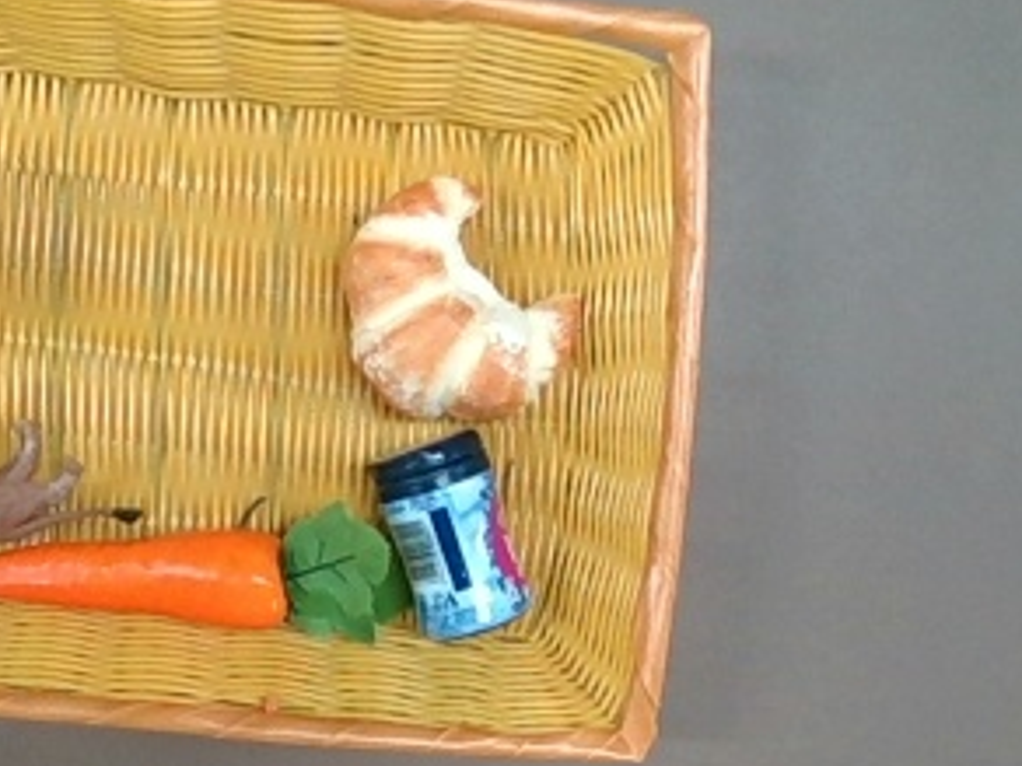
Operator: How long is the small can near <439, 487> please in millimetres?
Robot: Maybe 77 mm.
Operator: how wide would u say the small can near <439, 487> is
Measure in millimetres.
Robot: Just about 42 mm.
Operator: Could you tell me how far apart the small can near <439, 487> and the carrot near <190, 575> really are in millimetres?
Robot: Approximately 107 mm.
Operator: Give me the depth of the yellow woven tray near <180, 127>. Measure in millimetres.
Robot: Somewhere near 553 mm.
